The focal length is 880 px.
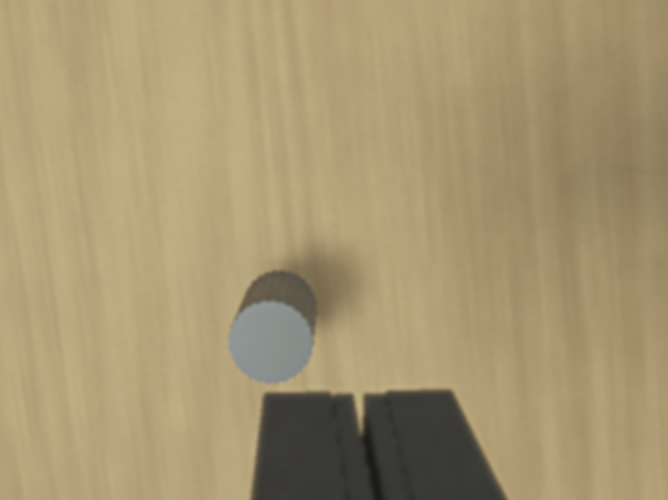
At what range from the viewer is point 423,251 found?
0.647 feet

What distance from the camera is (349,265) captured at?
198mm

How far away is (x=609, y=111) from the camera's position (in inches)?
7.50

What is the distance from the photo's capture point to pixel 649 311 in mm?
200

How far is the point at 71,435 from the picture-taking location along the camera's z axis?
207 mm

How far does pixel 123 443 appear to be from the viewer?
0.207m

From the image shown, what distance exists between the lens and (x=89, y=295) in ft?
0.656

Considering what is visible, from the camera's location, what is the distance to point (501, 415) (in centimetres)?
20.5
